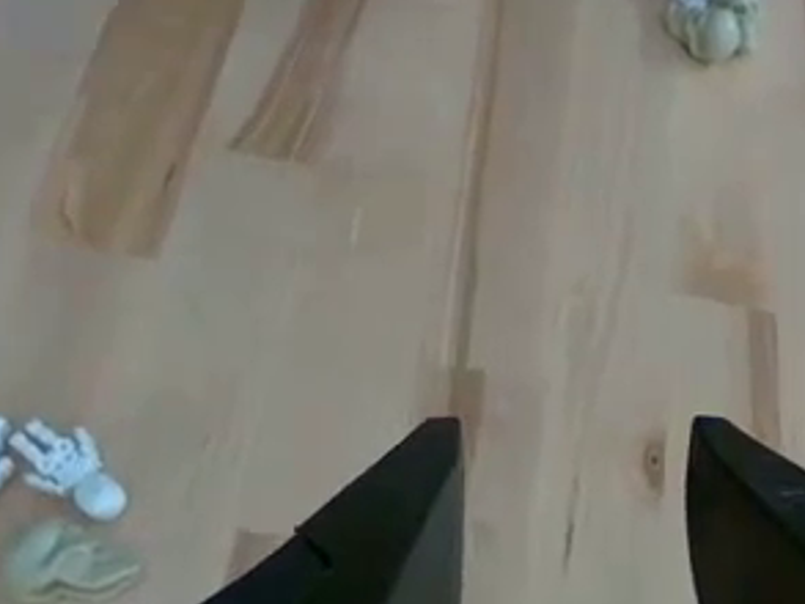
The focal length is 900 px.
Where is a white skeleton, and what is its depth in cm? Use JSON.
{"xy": [64, 459], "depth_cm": 24.5}
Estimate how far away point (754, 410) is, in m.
0.318
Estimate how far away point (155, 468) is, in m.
0.259
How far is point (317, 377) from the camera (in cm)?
28.4
